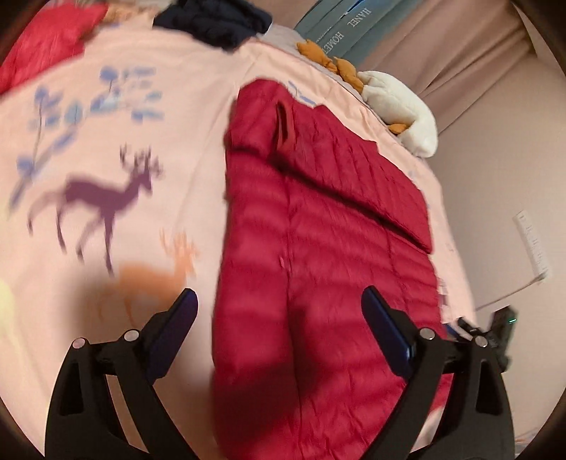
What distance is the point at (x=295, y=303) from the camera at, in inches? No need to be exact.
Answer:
about 6 in
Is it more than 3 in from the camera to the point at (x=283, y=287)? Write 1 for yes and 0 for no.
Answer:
1
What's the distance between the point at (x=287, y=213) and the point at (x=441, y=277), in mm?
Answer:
about 493 mm
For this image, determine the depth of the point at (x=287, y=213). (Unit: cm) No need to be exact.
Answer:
about 19 cm
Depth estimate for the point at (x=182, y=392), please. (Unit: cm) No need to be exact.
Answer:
about 9 cm
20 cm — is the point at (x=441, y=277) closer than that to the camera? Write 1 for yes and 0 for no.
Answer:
0
